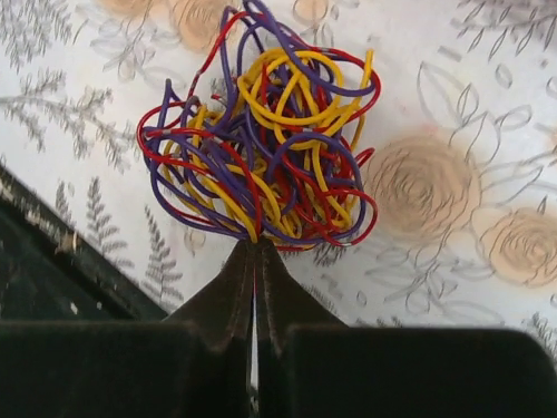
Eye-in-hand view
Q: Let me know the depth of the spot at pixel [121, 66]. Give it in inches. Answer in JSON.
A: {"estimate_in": 7.3}
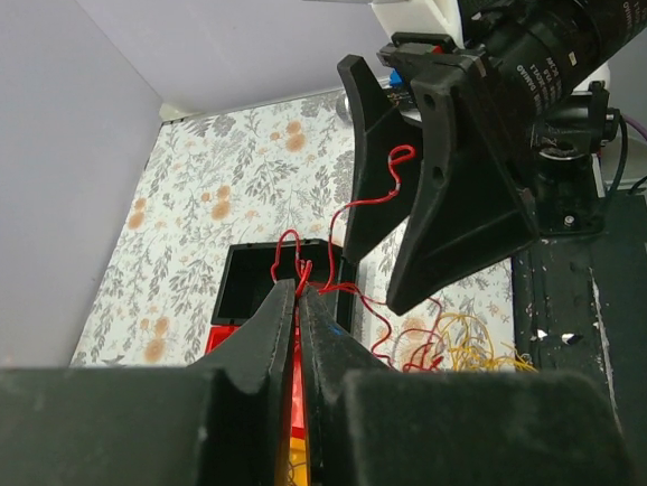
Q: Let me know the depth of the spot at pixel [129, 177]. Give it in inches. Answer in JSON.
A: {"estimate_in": 35.4}
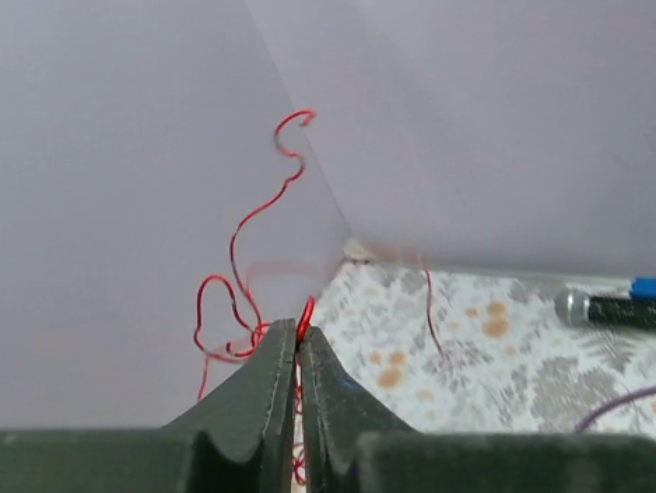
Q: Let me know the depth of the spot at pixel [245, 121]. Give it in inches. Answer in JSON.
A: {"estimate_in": 35.9}
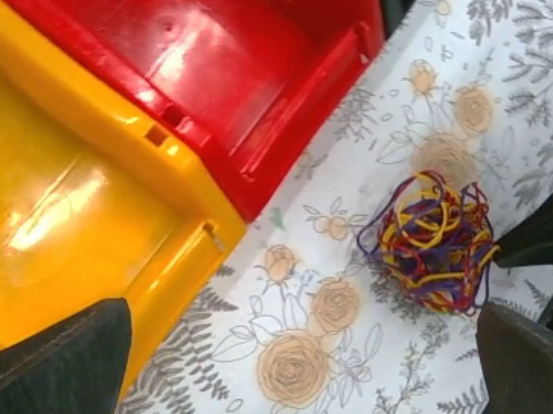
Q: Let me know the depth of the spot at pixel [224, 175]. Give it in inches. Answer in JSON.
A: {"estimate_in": 10.0}
